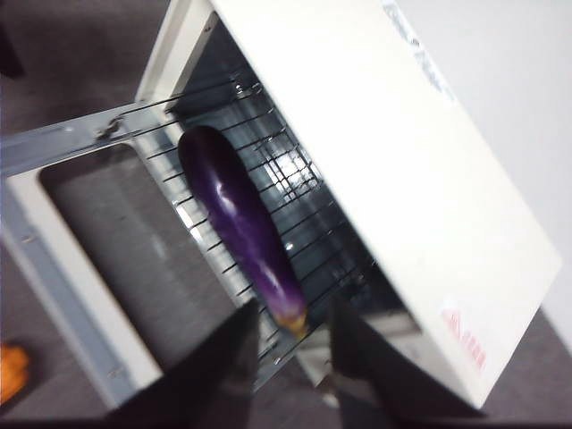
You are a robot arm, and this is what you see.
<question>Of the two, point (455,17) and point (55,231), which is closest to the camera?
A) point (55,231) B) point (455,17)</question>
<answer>A</answer>
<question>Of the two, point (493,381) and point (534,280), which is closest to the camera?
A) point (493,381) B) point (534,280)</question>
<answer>A</answer>
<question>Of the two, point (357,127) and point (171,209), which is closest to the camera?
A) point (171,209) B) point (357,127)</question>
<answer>B</answer>
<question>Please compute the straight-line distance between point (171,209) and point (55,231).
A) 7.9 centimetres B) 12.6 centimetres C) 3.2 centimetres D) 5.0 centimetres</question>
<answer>B</answer>
